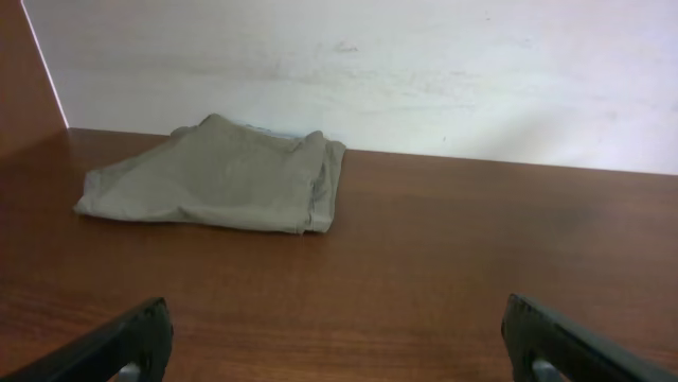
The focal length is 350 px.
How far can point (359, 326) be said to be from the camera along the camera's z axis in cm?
30.3

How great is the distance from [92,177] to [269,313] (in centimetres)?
31.0

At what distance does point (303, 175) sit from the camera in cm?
46.2

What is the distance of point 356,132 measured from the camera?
622mm

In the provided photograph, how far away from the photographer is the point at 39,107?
0.617m

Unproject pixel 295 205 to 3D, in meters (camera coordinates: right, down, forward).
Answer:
(-0.053, 0.016, 0.402)

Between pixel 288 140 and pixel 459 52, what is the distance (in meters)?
0.312

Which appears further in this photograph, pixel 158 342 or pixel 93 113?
pixel 93 113

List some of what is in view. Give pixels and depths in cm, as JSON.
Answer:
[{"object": "white wall", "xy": [425, 73], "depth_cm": 56.3}, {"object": "folded khaki-beige garment", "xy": [221, 174], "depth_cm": 47.5}]

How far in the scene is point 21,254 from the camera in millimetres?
361

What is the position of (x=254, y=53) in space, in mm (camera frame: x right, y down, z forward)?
(-143, -230, 570)

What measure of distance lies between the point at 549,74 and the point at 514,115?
78mm

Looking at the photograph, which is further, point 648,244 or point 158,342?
point 648,244

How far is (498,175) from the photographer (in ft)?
1.888

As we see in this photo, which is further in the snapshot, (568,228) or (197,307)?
(568,228)

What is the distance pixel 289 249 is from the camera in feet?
1.269

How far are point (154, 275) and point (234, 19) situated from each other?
0.413m

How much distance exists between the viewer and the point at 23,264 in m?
0.349
